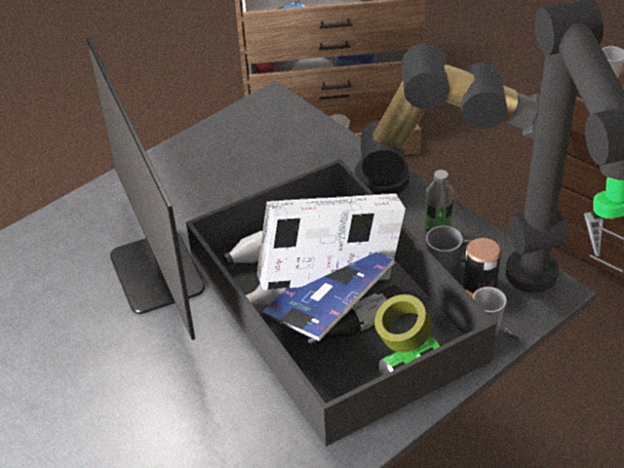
camera range to the book at (328, 296) - 7.3 ft
the spot at pixel (298, 44) farther than the mug at (447, 248) by - 4.4 ft
viewer distance to the can at (482, 264) - 7.5 ft
front-most of the spot at pixel (371, 187), the spot at pixel (328, 291) - the spot at pixel (328, 291)
camera depth of the box at (325, 236) - 7.2 ft
